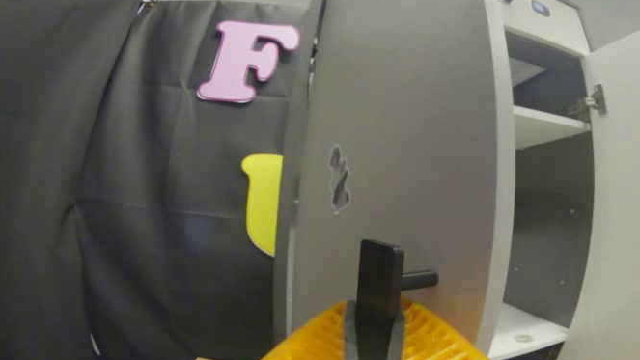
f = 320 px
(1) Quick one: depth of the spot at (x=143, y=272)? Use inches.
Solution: About 12.5 inches.
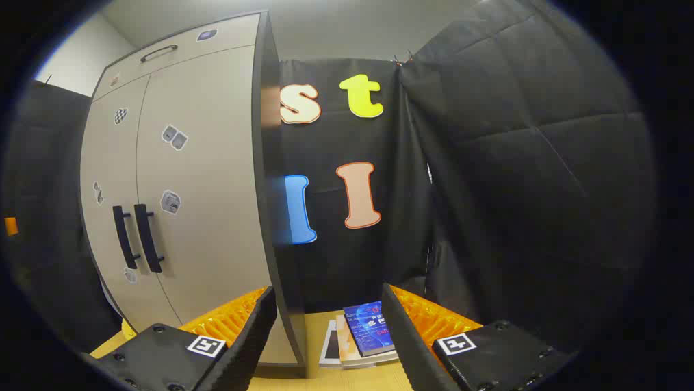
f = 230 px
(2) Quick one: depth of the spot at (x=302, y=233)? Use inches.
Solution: About 32.9 inches.
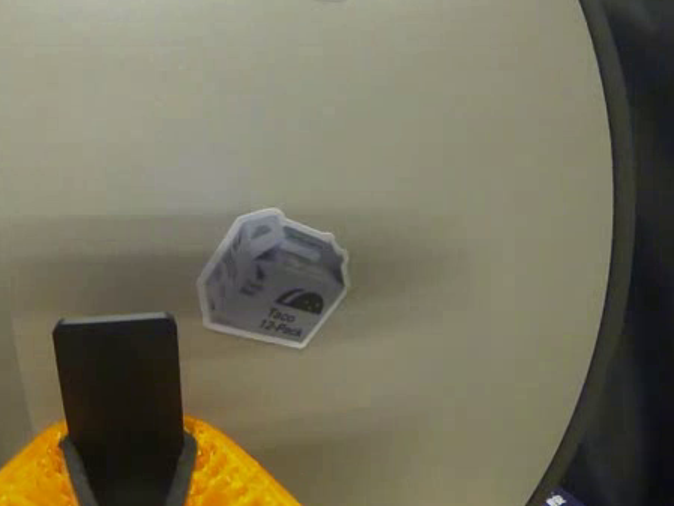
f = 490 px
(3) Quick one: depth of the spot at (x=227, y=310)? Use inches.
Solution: About 6.4 inches.
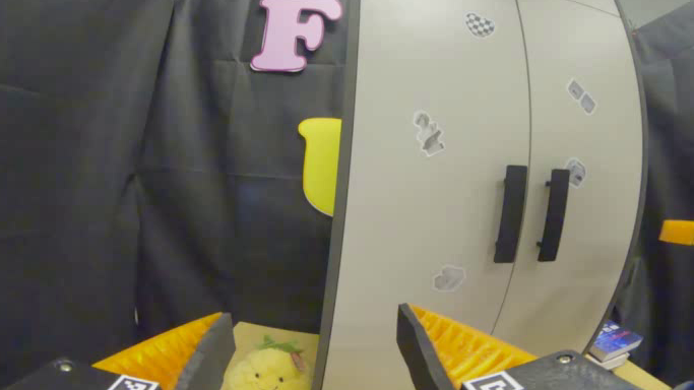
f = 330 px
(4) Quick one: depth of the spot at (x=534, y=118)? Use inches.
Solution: About 15.9 inches.
